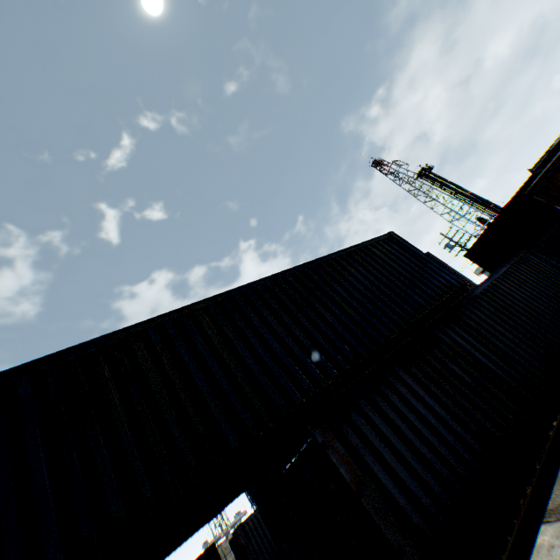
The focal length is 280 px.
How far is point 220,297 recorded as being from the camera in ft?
19.3

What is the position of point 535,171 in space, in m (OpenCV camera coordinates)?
(6.27, -2.67, 6.86)

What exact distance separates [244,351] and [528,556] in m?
4.84

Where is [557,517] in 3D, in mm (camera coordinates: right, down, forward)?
(3889, 3326, 3920)

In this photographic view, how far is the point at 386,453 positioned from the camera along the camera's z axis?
4.37m

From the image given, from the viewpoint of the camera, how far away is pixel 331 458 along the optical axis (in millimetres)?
4102

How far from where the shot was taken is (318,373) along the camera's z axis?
5.09m

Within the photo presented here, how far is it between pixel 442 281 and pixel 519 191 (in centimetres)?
1609

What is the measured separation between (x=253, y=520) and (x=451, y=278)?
18.8 metres

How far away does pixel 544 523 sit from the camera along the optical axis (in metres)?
4.01

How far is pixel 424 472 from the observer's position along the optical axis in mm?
4285

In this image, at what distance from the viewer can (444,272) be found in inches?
331

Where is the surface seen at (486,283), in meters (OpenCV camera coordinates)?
(6.31, 0.12, 8.58)

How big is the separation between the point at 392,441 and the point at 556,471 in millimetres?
2874

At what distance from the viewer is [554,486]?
447cm

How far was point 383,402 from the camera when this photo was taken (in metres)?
4.99
